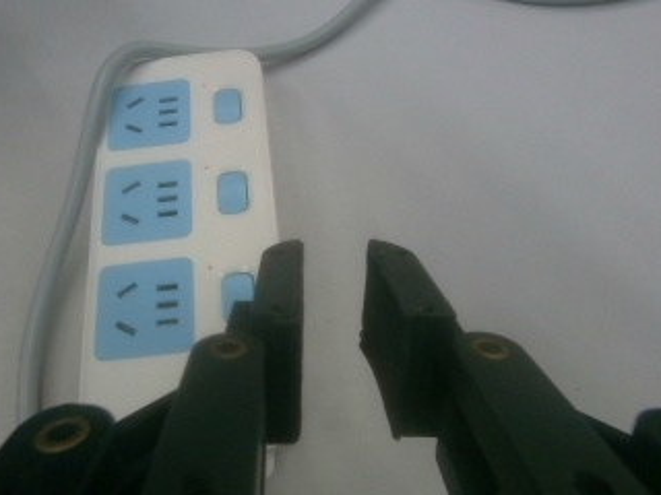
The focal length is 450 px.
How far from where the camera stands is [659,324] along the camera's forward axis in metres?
0.19

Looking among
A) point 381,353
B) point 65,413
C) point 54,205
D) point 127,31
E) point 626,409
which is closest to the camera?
point 65,413

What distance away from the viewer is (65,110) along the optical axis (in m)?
0.22

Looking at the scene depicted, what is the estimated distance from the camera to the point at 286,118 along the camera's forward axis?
0.720 ft

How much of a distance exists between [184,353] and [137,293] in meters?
0.03

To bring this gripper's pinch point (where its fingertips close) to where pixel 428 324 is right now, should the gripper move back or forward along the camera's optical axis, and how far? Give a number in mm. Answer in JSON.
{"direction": "back", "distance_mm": 38}

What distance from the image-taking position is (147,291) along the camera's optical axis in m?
0.15

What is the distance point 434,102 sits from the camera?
226mm

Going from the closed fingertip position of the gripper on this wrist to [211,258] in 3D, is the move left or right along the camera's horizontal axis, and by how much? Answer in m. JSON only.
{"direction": "left", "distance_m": 0.043}

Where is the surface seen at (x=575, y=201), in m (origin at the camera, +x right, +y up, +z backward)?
(0.108, 0.021, -0.208)

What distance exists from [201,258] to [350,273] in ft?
0.21

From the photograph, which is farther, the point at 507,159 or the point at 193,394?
the point at 507,159

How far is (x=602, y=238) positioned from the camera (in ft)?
0.66

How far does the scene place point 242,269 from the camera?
158mm

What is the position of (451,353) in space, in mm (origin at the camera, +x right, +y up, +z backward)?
(19, -17, -74)

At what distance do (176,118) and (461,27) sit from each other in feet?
0.53

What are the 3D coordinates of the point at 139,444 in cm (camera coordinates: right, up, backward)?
(-2.6, -2.7, -6.0)

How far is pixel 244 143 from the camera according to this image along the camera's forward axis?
0.18 meters

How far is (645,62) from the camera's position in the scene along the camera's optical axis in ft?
0.79

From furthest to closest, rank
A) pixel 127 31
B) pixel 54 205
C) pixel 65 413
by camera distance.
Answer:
pixel 127 31
pixel 54 205
pixel 65 413

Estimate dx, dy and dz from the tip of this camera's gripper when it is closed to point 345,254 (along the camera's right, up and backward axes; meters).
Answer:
(0.007, 0.003, -0.081)

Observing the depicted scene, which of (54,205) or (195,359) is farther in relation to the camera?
(54,205)

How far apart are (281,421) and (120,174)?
0.436 ft

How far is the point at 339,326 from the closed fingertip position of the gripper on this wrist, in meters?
0.07

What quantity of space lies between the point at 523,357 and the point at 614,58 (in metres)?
0.23

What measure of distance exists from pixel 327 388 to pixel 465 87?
16.2 centimetres
